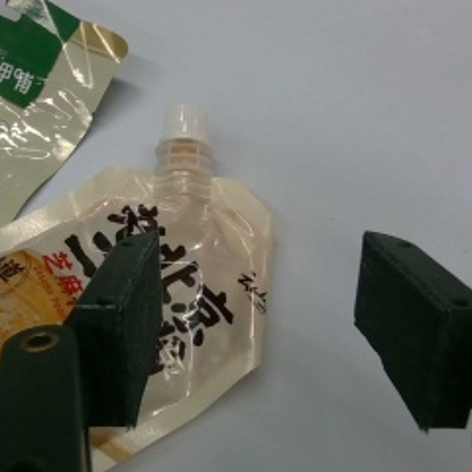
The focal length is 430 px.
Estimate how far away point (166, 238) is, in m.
0.160
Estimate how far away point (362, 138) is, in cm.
18.9
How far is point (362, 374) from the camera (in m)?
0.134
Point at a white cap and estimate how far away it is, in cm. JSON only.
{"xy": [185, 122], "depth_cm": 19.0}
